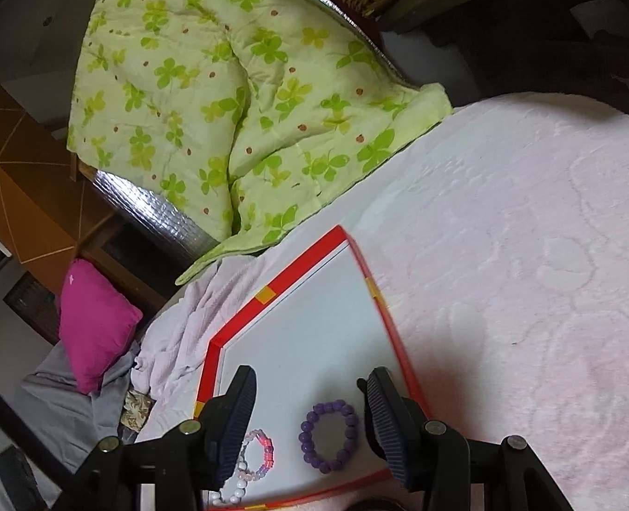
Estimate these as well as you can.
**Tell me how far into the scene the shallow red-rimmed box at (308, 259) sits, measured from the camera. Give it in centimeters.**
35.5

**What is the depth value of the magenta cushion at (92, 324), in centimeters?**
66.7

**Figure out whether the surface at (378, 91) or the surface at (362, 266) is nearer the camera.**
surface at (362, 266)

